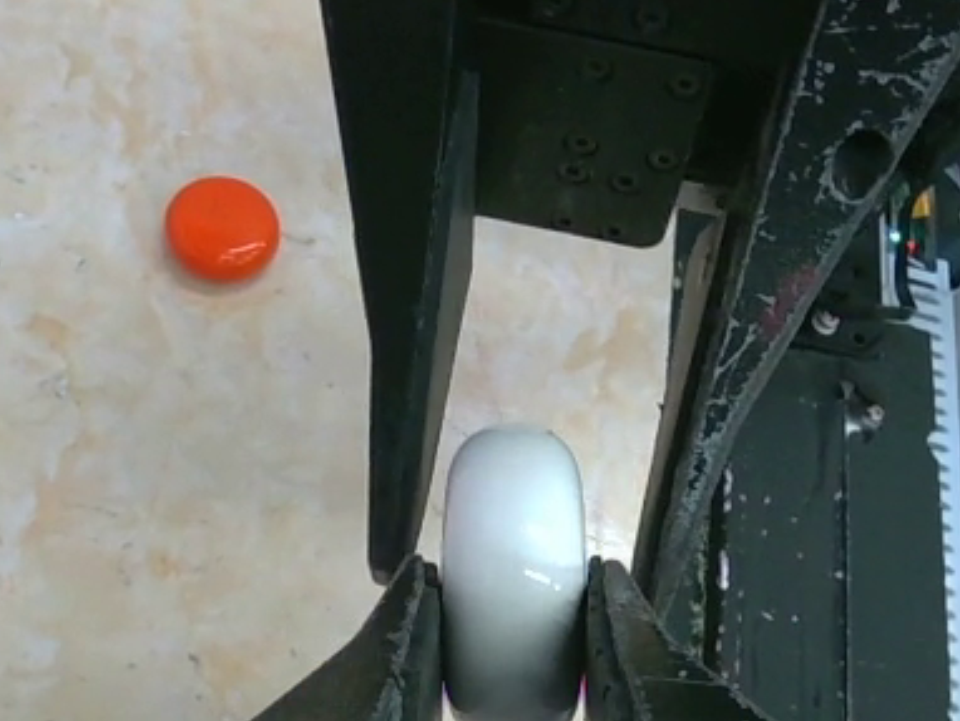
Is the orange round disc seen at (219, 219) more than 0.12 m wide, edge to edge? no
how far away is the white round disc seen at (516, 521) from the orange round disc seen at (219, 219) 0.341 m
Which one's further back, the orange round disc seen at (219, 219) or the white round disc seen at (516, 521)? the orange round disc
